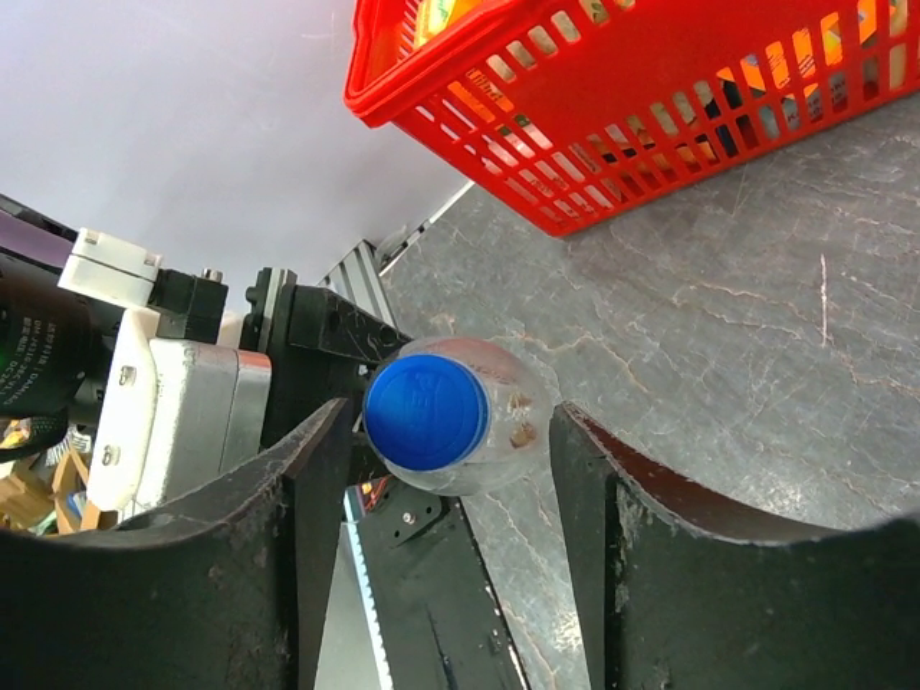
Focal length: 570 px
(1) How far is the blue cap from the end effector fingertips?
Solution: 0.011 m
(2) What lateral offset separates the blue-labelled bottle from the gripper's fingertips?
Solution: Right: 0.002 m
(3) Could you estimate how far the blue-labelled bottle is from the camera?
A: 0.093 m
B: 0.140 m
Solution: B: 0.140 m
